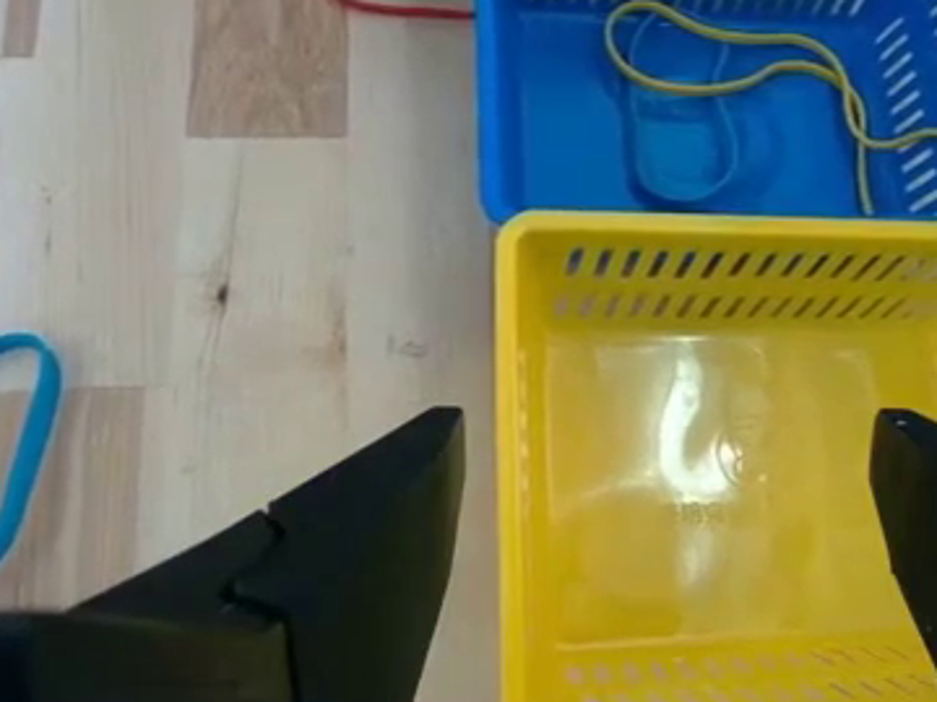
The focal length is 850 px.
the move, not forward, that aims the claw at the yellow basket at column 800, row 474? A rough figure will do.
0.05 meters right and 0.08 meters down in the gripper frame.
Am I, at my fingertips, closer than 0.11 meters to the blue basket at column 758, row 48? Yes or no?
no
